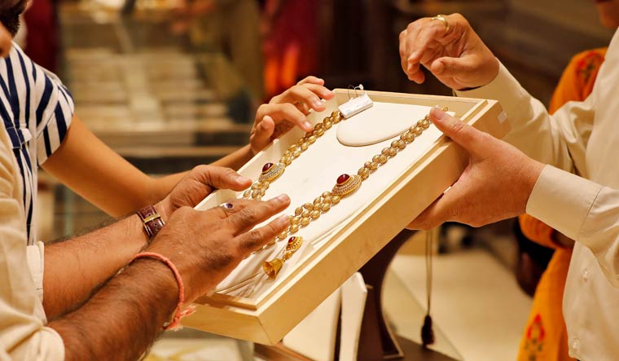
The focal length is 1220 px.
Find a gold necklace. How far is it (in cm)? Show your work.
Pixel: (326, 197)
Opposite edges: (226, 288), (446, 107)
Size in pixels = sqrt((446 - 226)^2 + (288 - 107)^2) = 285 px
Physical size: about 29.1 cm
Depth = focal length * physical size / size in pixels = 1220 * 29.1 / 285 = 124.6 cm
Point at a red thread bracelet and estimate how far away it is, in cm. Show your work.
Pixel: (181, 289)
Opposite edges: (153, 252), (182, 327)
Size in pixels = sqrt((182 - 153)^2 + (327 - 252)^2) = 80 px
Physical size: about 7.4 cm
Depth = focal length * physical size / size in pixels = 1220 * 7.4 / 80 = 112.8 cm
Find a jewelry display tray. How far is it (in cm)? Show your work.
Pixel: (349, 231)
Opposite edges: (219, 333), (495, 101)
Size in pixels = sqrt((495 - 219)^2 + (333 - 101)^2) = 361 px
Physical size: about 34.2 cm
Depth = focal length * physical size / size in pixels = 1220 * 34.2 / 361 = 115.6 cm
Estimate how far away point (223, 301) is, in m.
1.145
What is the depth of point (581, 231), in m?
1.253
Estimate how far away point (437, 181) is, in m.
1.206
